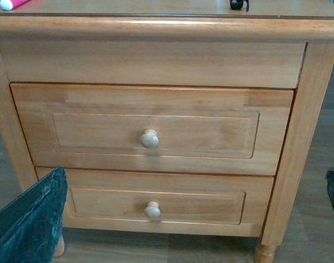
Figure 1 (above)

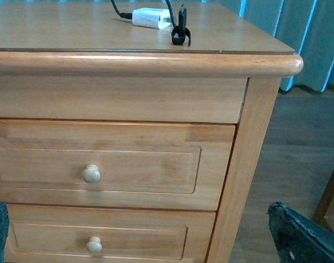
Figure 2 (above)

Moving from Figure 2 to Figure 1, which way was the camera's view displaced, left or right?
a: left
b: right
a: left
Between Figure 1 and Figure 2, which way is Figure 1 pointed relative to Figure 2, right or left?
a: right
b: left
b: left
